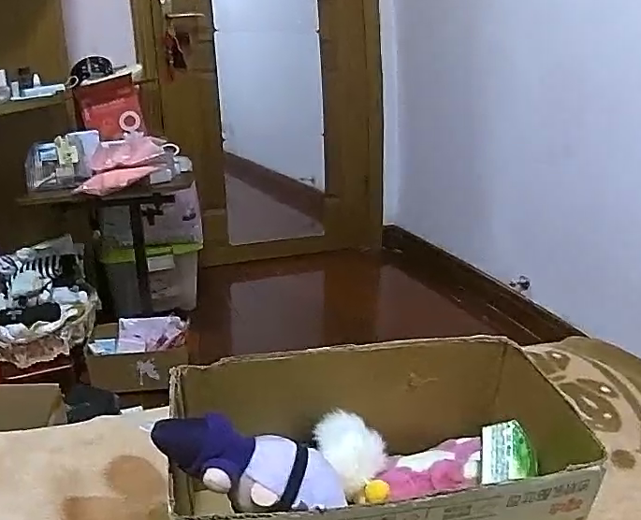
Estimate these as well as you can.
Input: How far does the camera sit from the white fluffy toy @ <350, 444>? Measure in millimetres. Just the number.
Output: 354
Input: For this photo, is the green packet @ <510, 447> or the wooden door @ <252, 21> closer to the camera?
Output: green packet
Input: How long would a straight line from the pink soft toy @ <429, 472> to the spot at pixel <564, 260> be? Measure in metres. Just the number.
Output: 1.387
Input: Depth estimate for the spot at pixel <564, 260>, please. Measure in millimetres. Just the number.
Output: 1580
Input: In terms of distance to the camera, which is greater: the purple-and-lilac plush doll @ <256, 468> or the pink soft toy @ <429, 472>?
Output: pink soft toy
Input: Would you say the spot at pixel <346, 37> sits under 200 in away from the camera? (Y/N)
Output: Y.
